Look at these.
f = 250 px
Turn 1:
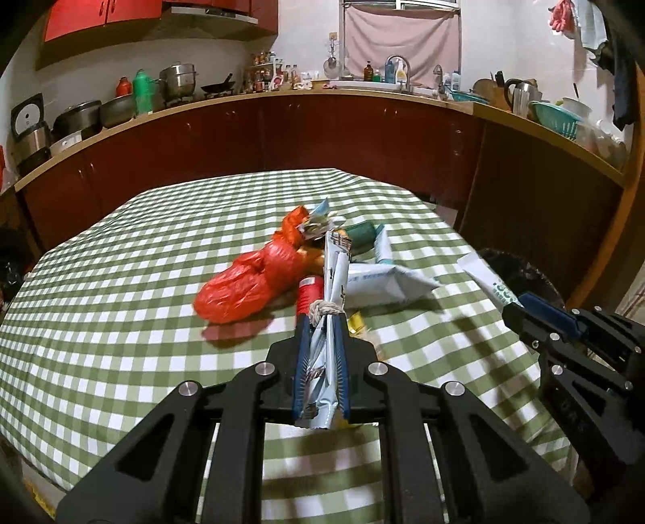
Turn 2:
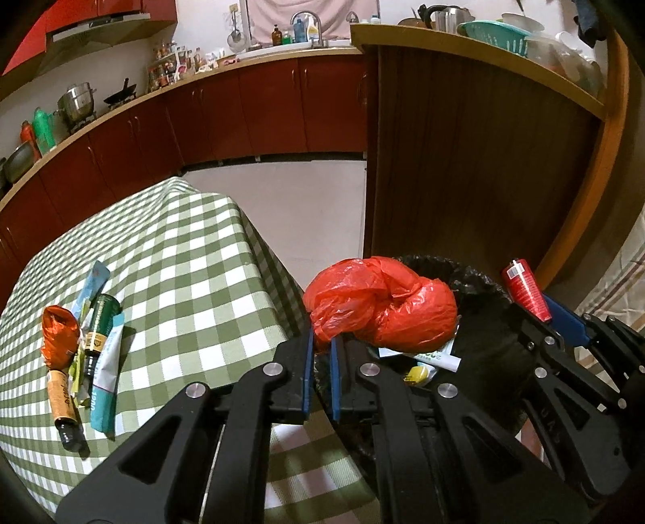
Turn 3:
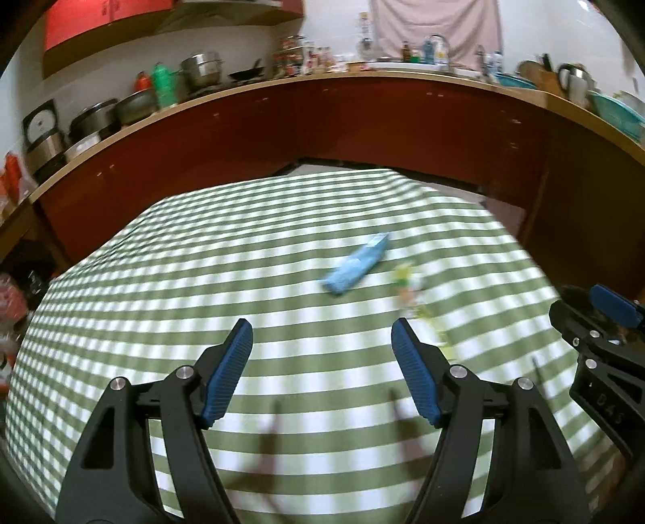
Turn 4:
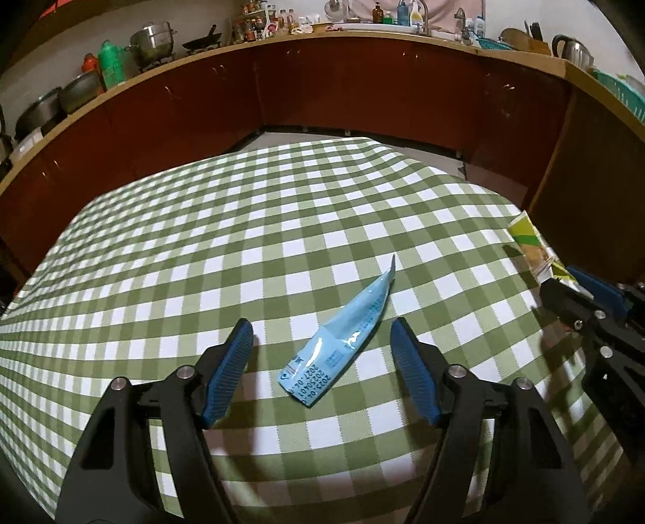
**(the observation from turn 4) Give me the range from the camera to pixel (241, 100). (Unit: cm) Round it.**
Close to 134 cm.

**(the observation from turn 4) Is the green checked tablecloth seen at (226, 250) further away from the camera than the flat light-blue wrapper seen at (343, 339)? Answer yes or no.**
yes

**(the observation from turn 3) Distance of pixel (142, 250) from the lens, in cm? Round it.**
The depth is 31 cm.

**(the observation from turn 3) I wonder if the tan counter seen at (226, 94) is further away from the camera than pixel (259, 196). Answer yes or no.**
yes

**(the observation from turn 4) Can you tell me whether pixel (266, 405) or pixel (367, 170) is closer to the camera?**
Pixel (266, 405) is closest.

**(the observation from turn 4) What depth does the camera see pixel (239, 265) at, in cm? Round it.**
16 cm from the camera.

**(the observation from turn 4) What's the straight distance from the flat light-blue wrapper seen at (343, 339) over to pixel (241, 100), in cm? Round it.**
Approximately 174 cm.

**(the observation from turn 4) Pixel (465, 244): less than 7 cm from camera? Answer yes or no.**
no

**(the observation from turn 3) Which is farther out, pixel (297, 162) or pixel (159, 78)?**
pixel (297, 162)

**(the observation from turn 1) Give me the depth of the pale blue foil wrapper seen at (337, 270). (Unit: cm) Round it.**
Depth: 14 cm.

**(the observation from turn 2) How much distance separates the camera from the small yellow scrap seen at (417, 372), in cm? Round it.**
23 cm, roughly.

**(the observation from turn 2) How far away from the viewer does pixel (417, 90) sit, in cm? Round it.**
Looks like 34 cm.

